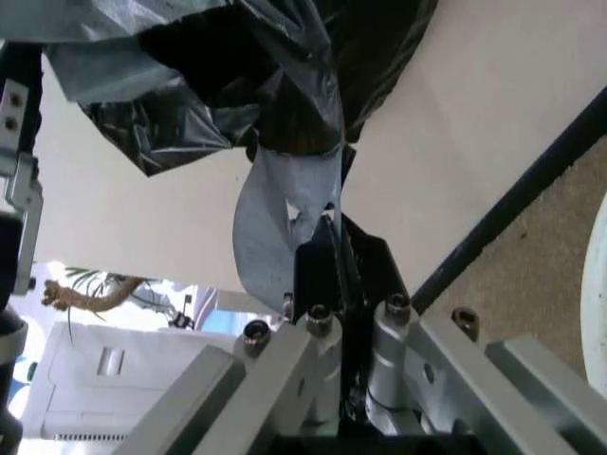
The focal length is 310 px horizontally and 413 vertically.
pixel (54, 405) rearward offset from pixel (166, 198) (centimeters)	49.2
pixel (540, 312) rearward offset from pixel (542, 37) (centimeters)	13.6
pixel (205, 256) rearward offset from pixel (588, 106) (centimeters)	20.5
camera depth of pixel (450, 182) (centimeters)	49.8
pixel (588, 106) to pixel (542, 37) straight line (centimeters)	13.1
